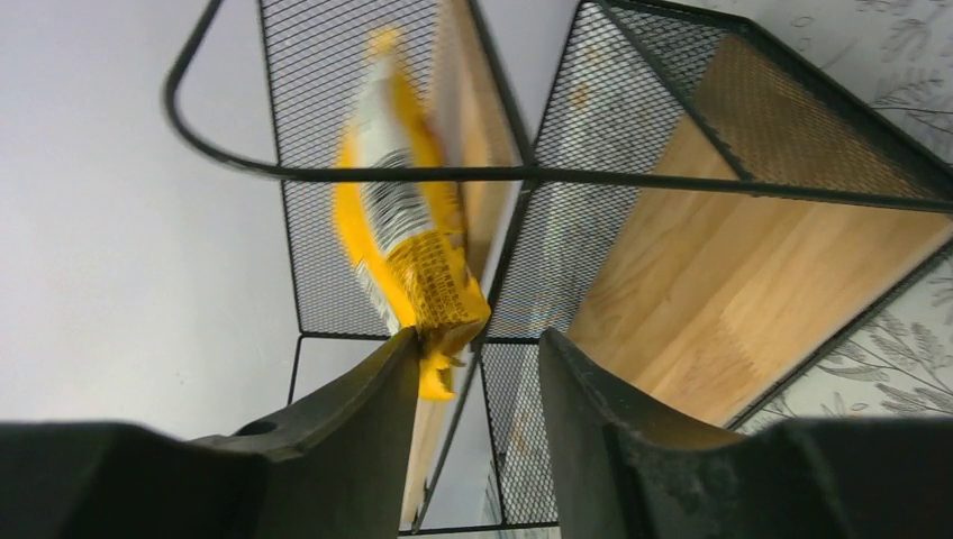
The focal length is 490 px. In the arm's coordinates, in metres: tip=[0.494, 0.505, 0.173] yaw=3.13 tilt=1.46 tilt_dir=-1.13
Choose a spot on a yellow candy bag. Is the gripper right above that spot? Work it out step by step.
Yellow candy bag: at (398, 219)
Where the gripper would land: (885, 343)
Offset right in the picture: about 0.010 m (measured parallel to the ground, though from here the point appears left of the landing spot)
Offset up in the picture: about 0.032 m
Picture right, in the arm's axes = (cos(yaw), sin(yaw)) = (cos(3.13), sin(3.13)) = (-1.000, 0.012)
Picture up, in the arm's axes = (-sin(yaw), cos(yaw)) = (-0.012, -1.000)
Move = offset right * picture right + offset up * picture up = 0.010 * (-1.000, 0.012) + 0.032 * (-0.012, -1.000) = (-0.010, -0.032) m
Goal = tip + move = (0.494, 0.505) + (-0.010, -0.032) = (0.484, 0.473) m
Length of the move = sqrt((-0.010)^2 + (-0.032)^2) = 0.034 m
Lined up (within 0.02 m)? 0.034 >= 0.02, so no
